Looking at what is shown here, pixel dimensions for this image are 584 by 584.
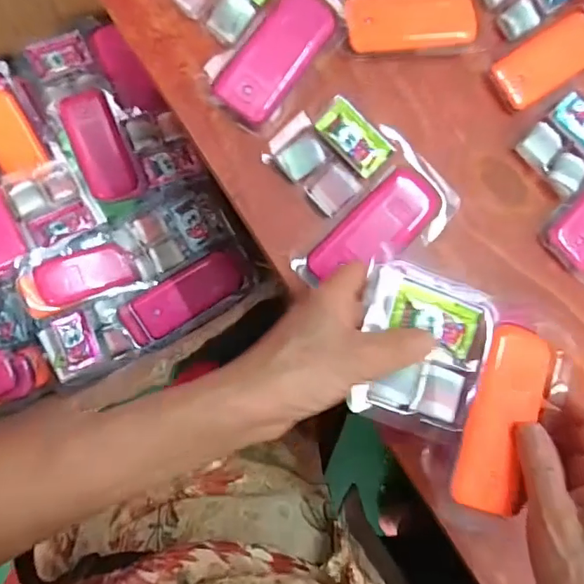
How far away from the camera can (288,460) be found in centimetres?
45.7

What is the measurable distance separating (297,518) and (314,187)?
0.256 m

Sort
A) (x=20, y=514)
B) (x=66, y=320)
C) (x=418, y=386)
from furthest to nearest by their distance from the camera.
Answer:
(x=66, y=320)
(x=418, y=386)
(x=20, y=514)

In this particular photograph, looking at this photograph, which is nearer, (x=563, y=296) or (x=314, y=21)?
(x=314, y=21)

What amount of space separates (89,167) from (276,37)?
0.243 metres

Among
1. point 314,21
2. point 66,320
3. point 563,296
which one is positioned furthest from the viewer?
point 66,320

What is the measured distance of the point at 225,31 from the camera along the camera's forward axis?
338 mm

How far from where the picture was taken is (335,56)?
0.350 meters

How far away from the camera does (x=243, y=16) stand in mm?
333

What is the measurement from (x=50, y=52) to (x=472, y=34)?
40.6 centimetres

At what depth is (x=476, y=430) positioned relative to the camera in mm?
275

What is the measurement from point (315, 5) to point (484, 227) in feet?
0.696

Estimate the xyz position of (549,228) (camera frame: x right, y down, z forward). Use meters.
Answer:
(0.208, -0.051, 0.374)

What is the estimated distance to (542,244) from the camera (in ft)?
1.223

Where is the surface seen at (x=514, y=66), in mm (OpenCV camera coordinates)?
(183, -186, 374)

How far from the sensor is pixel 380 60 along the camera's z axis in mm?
363

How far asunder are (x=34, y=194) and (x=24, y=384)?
0.196 m

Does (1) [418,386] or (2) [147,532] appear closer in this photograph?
(1) [418,386]

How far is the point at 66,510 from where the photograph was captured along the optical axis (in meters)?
0.223

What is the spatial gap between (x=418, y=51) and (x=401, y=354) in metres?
0.255

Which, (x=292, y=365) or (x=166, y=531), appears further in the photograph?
(x=166, y=531)

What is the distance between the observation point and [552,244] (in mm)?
371

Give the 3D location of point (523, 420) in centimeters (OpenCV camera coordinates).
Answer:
(13.3, 7.4, 27.3)
